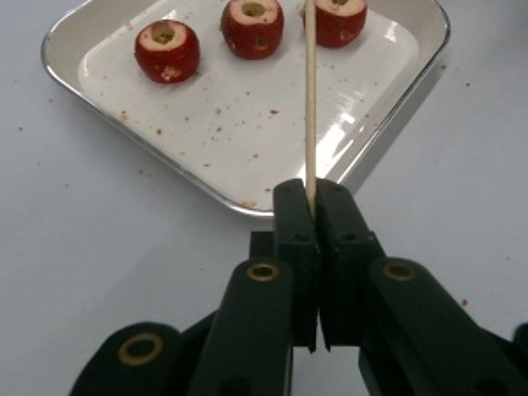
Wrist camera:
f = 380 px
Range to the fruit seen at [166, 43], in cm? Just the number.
17
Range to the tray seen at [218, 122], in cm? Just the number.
17
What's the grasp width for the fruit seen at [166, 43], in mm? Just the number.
28
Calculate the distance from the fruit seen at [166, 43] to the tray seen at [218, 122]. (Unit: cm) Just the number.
4
